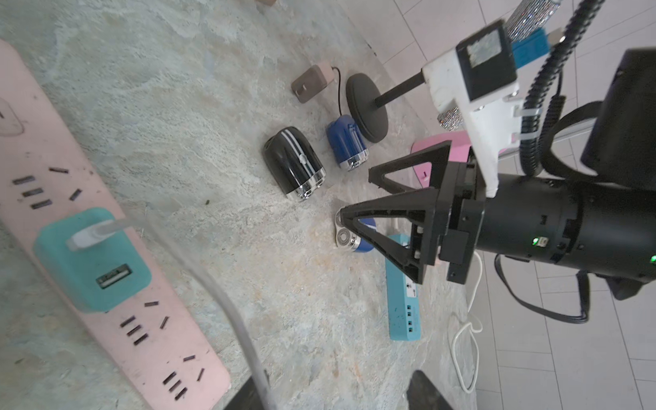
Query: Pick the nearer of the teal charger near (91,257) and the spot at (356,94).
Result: teal charger near (91,257)
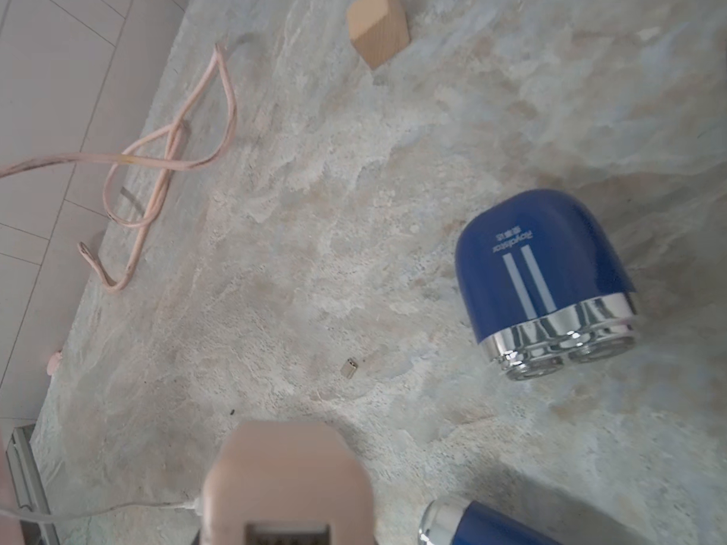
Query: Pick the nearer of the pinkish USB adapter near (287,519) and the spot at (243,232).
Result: pinkish USB adapter near (287,519)
